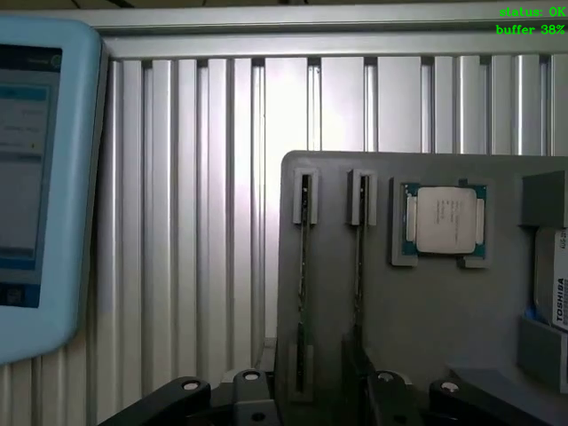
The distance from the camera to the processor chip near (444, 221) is 22 cm.
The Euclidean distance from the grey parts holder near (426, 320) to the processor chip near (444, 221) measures 7 cm.
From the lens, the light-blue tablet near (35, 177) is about 22 cm away.
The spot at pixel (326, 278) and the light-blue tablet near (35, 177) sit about 20 cm from each other.
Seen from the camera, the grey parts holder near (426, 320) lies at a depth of 23 cm.
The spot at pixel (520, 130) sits 24 cm from the camera.
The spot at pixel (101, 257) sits 25 cm from the camera.
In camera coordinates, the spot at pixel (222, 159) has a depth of 25 cm.
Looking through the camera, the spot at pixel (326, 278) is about 24 cm away.
